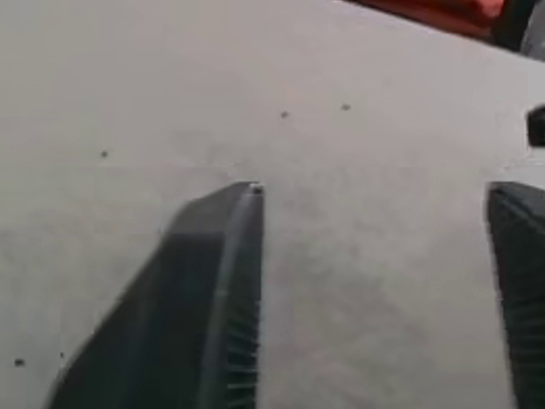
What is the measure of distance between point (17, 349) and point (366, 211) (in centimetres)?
15.8

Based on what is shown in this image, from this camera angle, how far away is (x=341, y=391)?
23.9 cm

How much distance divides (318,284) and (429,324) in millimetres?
39

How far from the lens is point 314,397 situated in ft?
0.768

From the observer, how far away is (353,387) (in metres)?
0.242

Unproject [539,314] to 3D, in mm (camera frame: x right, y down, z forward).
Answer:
(26, 10, 80)

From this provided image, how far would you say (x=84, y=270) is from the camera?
261mm

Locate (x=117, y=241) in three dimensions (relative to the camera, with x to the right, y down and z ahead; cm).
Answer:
(-5.1, 1.2, 27.8)

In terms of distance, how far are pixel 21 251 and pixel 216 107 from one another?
150 millimetres

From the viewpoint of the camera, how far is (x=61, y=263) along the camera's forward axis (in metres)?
0.260

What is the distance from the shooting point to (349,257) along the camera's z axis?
11.89 inches

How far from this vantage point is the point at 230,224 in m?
0.084

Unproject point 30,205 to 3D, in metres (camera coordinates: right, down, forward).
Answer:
(-0.081, 0.000, 0.282)

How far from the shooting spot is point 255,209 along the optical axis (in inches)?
3.65

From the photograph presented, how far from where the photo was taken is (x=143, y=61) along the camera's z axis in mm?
416
